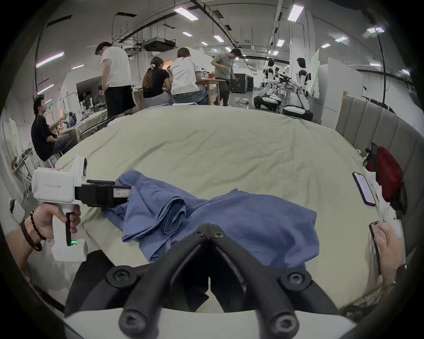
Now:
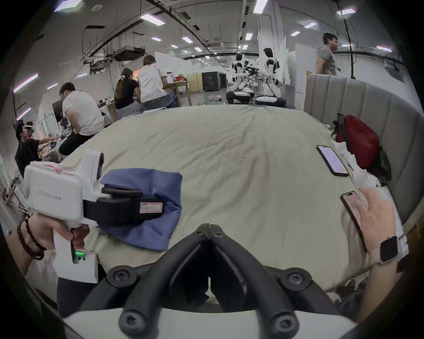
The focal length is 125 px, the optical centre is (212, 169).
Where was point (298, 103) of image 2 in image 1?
[325, 118]
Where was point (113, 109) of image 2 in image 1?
[140, 97]
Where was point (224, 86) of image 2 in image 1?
[251, 90]
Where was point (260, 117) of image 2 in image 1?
[301, 132]
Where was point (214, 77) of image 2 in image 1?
[242, 79]
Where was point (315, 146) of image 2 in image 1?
[350, 172]
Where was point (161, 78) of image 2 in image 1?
[195, 72]
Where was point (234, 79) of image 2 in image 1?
[263, 84]
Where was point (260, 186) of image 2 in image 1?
[315, 209]
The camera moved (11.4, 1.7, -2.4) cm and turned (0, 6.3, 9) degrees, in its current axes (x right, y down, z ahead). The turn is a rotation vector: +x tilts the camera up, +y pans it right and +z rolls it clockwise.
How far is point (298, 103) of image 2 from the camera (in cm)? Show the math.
Same point in image 1: (325, 118)
Lens distortion: too large to triangulate
Estimated depth ≈ 217.4 cm
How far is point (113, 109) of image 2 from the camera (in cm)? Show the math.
Same point in image 1: (140, 97)
Lens distortion: too large to triangulate
Estimated depth ≈ 179.8 cm
